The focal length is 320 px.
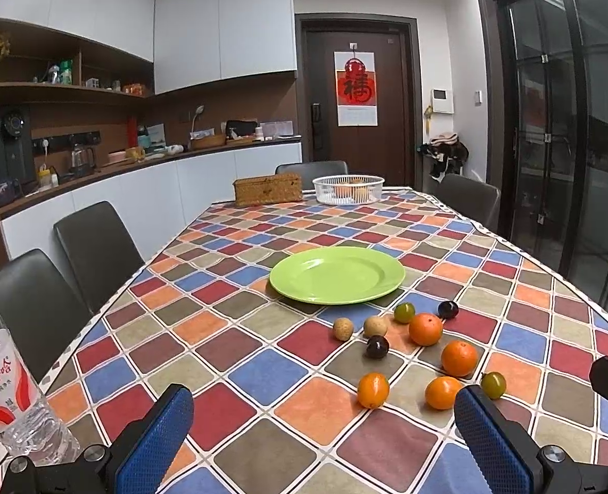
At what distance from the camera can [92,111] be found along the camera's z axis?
1607 millimetres

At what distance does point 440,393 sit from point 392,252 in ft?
1.35

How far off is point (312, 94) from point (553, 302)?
8.110ft

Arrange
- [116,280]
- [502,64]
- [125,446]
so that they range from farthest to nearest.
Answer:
[502,64]
[116,280]
[125,446]

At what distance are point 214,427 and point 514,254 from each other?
661mm

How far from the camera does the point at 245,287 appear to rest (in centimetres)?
53.0

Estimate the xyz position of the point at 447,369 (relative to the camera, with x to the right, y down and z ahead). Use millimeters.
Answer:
(148, 122, 284)

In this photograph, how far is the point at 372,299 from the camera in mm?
422

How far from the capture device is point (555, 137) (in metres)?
1.28

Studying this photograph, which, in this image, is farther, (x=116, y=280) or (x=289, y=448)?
(x=116, y=280)

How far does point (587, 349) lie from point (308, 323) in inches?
15.58

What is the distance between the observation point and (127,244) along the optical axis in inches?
47.33

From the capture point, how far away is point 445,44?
210.1 cm

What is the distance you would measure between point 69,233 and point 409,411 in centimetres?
117.4

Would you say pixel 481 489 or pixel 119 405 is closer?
pixel 481 489

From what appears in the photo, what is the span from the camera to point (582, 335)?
309 millimetres

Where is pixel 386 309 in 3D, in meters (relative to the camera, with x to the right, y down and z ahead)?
(0.116, 0.086, 0.428)

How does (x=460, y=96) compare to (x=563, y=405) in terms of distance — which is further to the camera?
(x=460, y=96)

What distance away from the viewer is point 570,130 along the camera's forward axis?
45.11 inches

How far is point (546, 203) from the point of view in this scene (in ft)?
4.80

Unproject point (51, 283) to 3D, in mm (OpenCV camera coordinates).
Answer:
(-735, 69, 702)

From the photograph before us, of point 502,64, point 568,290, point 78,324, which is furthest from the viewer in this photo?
point 502,64

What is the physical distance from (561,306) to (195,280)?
2.168 feet
